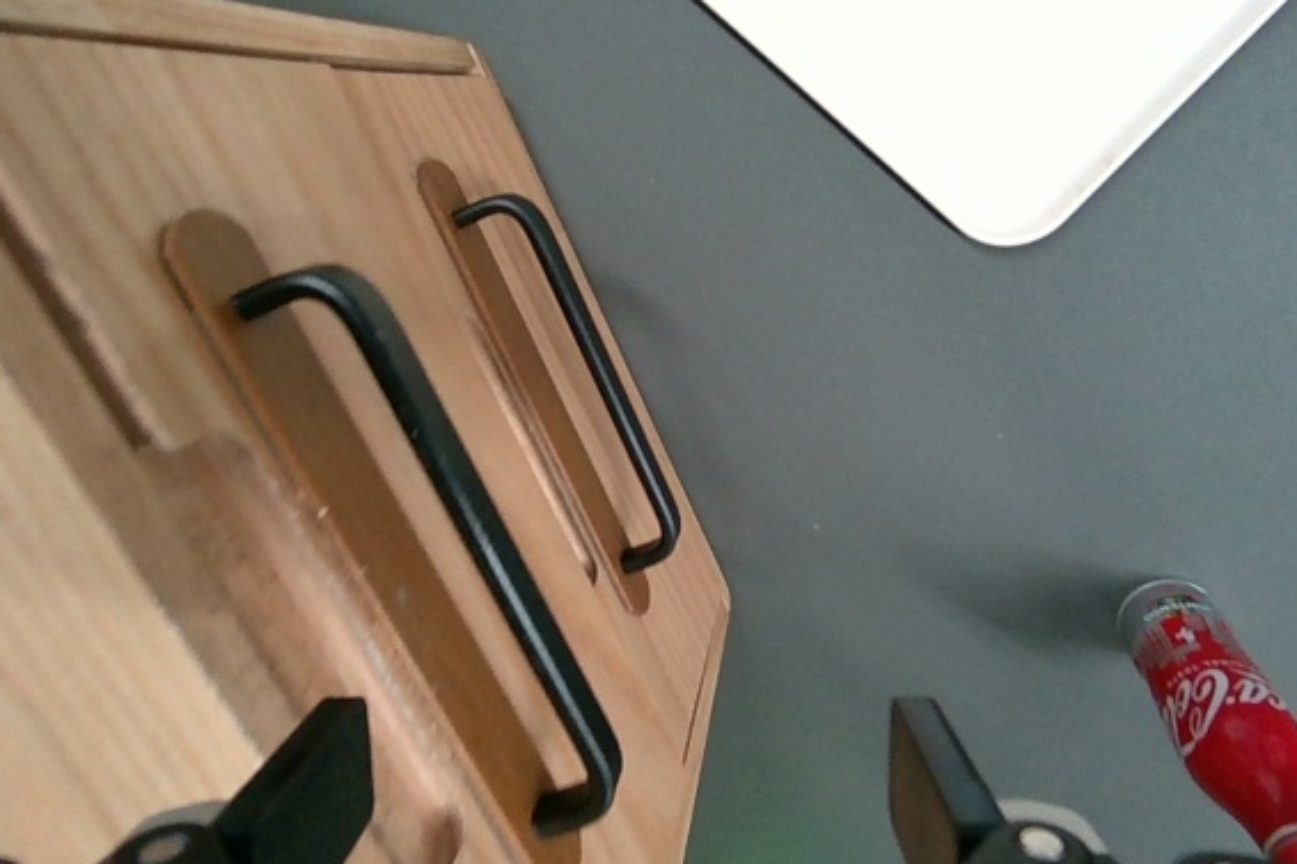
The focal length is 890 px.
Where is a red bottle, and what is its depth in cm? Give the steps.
Position in the image: (1243, 745)
Opposite edges: (1182, 759), (1283, 704)
Size in the image = sqrt((1283 - 1182)^2 + (759 - 704)^2) = 115 px
Real size: about 5.0 cm
Depth = focal length * real size / size in the image = 890 * 5.0 / 115 = 38.7 cm
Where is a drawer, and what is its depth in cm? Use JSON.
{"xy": [92, 143], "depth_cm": 18.8}
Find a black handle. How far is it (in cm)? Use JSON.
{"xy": [331, 285], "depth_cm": 20.1}
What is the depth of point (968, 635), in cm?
52.3
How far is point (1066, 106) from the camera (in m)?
0.413
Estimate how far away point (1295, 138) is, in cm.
40.5
